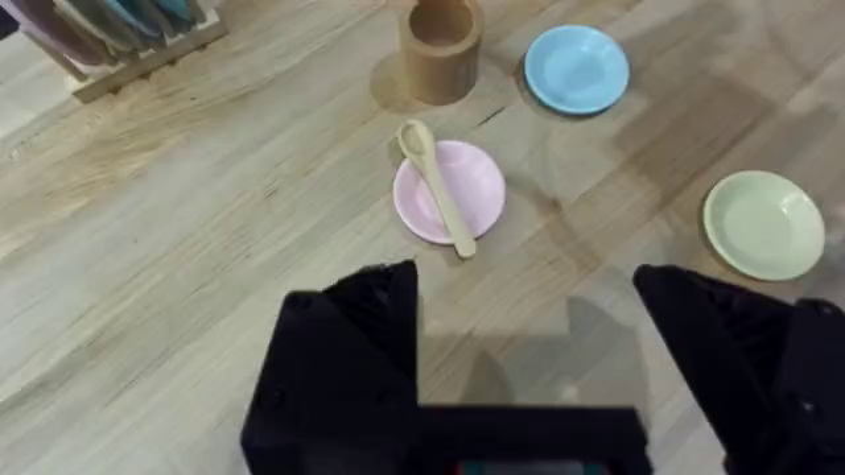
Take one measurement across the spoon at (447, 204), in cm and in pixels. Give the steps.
Actual span ~ 11.0 cm
Edges: (406, 121), (473, 255)
Span in the image = sqrt((473 - 406)**2 + (255 - 121)**2) = 150 px
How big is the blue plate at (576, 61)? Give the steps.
Actual span ~ 8.0 cm
Edges: (524, 69), (629, 69)
Span in the image = 629 - 524 = 105 px
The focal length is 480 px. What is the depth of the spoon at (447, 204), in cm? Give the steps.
Depth = focal length * actual span / span in the image = 480 * 11.0 / 150 = 35.2 cm
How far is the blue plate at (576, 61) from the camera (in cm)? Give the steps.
Depth = focal length * actual span / span in the image = 480 * 8.0 / 105 = 36.6 cm
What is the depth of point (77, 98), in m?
0.374
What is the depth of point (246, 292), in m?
0.333
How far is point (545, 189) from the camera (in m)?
0.351
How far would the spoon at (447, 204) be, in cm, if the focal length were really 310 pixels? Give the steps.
Depth = focal length * actual span / span in the image = 310 * 11.0 / 150 = 22.7 cm
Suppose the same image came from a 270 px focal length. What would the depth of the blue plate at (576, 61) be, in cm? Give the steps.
Depth = focal length * actual span / span in the image = 270 * 8.0 / 105 = 20.6 cm
